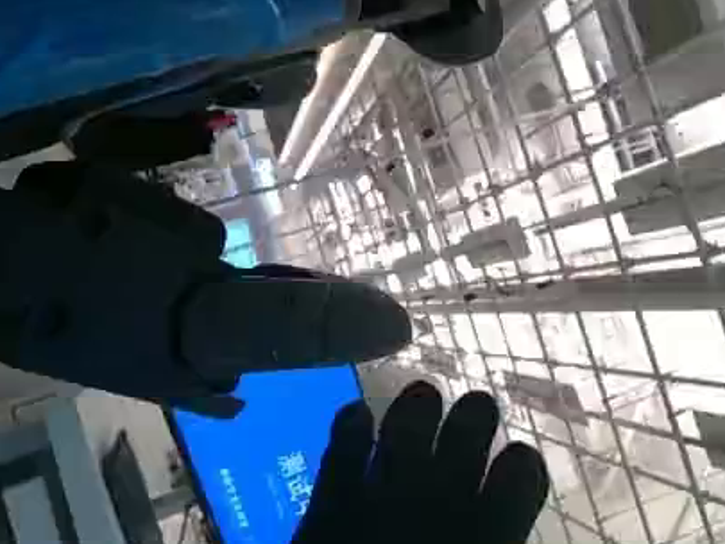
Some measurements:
**What's the range from the camera to point <310, 398>?
A: 1.30 metres
B: 0.75 metres**
A: 1.30 metres

**point <256, 421> vs point <47, 530>, which is further away
A: point <256, 421>
B: point <47, 530>**
A: point <256, 421>

**How far from the camera would you say point <88, 426> is?
A: 1.07 metres
B: 0.72 metres**
A: 1.07 metres

**How far is point <56, 480> located from point <256, 421>?
A: 0.51 metres
B: 0.35 metres**
B: 0.35 metres

**Camera-to-point <219, 467> range?
A: 1.25 metres
B: 0.30 metres
C: 0.61 metres**
A: 1.25 metres

